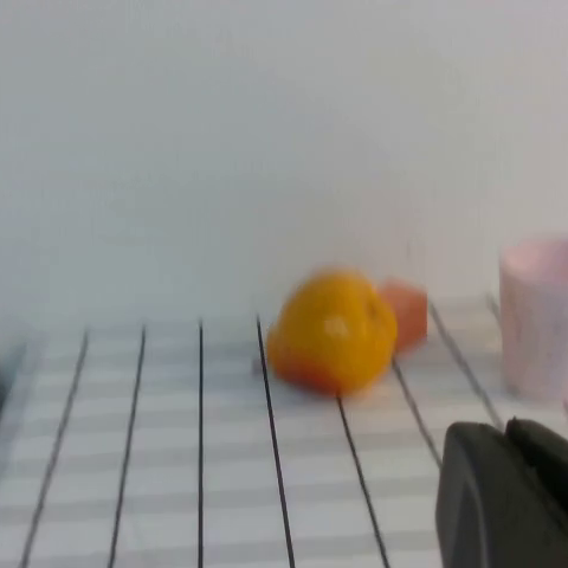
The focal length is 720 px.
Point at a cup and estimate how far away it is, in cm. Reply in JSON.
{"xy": [550, 315], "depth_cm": 46.2}
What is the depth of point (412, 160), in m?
0.574
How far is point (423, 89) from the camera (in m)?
0.548
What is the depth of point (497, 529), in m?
0.080
